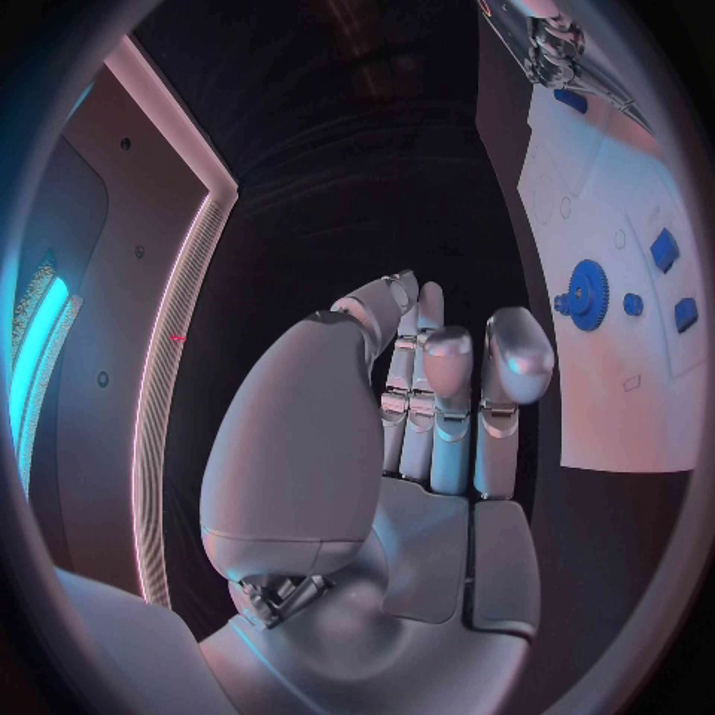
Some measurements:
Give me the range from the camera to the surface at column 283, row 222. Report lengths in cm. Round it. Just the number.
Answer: 105
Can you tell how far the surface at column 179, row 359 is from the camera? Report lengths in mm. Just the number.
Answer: 1106
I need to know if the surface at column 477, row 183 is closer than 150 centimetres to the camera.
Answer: yes
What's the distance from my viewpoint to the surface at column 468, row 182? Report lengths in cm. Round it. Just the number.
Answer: 72
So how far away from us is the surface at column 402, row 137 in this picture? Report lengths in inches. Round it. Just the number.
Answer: 36
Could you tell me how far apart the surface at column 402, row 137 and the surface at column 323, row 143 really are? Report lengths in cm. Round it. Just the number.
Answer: 56
